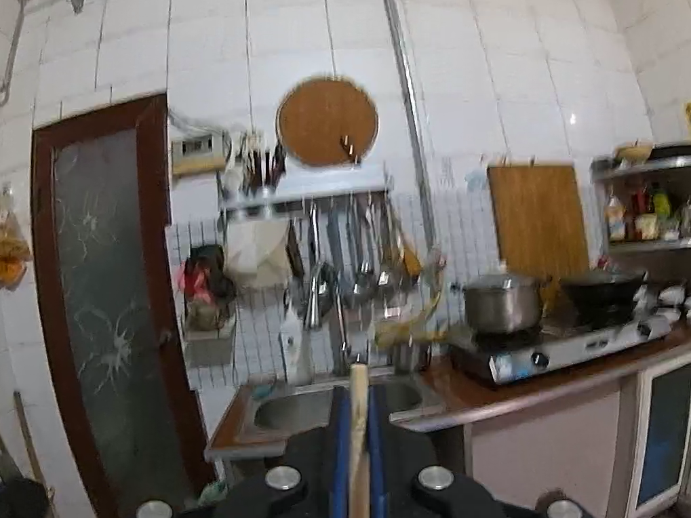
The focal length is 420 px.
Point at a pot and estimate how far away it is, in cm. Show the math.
Position in the image: (499, 303)
Edges: (504, 272), (504, 334)
Span in the image = 334 - 272 = 62 px
True span ≈ 17.7 cm
Distance from the camera = focal length · true span / span in the image = 420 · 17.7 / 62 = 119.9 cm
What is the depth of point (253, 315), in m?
1.436
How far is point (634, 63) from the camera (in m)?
1.623
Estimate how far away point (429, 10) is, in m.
1.481
